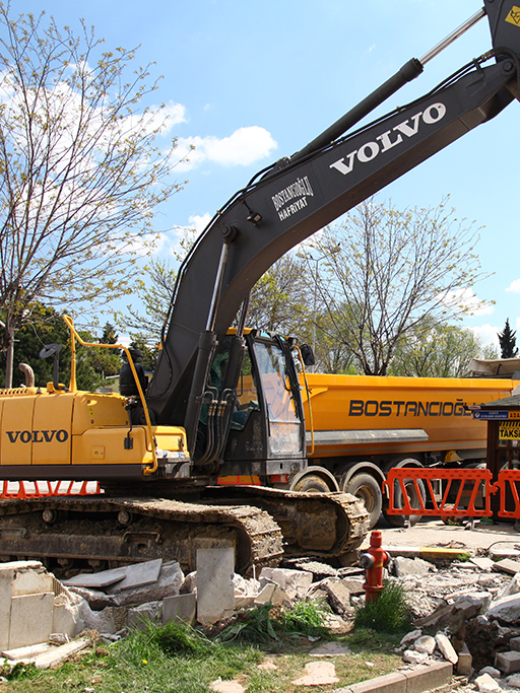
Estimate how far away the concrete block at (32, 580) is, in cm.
562.5
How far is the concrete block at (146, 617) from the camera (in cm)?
607.8
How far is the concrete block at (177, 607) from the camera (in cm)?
617.6
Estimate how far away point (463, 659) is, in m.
5.660
